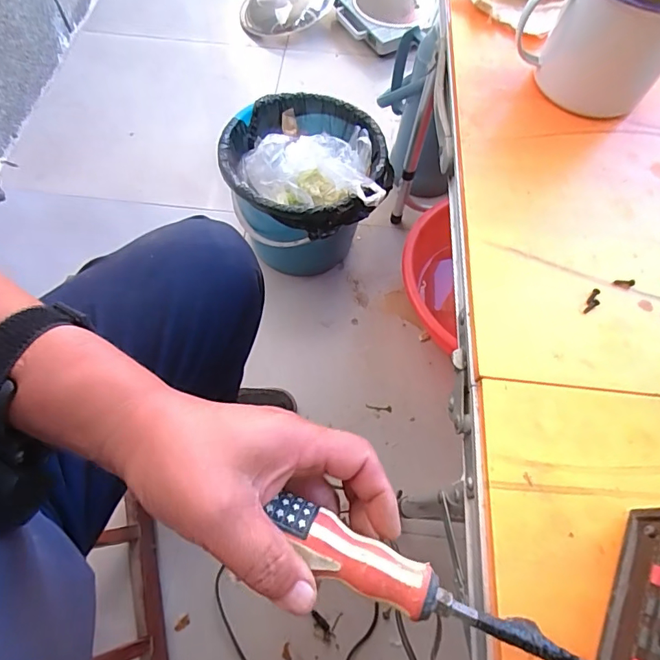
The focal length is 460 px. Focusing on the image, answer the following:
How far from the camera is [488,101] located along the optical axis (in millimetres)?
405

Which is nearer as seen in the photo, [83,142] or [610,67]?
[610,67]

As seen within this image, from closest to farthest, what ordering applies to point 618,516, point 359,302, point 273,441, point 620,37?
point 273,441 < point 618,516 < point 620,37 < point 359,302

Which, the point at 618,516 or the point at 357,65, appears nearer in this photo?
the point at 618,516

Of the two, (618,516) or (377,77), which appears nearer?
(618,516)

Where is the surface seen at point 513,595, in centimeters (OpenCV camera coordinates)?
(9.4, 13.6, 25.4)

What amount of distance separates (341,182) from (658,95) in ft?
1.388

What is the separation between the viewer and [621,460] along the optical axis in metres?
0.284

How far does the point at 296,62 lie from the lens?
3.892 ft

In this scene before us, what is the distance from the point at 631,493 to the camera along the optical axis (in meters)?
0.276

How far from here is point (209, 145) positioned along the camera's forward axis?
109.5cm

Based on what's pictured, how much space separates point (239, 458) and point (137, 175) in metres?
1.087

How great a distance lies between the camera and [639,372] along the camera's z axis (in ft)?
1.002

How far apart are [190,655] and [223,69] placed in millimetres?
1206

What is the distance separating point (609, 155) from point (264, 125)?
0.600 m

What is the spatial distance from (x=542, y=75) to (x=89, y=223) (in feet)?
3.273

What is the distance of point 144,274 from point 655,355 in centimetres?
38.4

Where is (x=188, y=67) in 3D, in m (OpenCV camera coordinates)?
(-0.363, -0.670, 1.126)

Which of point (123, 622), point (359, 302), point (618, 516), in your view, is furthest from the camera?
point (359, 302)

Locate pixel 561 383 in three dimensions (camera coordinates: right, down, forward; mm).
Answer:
(145, 33, 300)

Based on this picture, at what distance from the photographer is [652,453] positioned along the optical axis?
0.941ft

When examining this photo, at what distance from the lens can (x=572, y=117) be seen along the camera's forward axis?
403 millimetres

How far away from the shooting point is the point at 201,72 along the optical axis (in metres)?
1.121
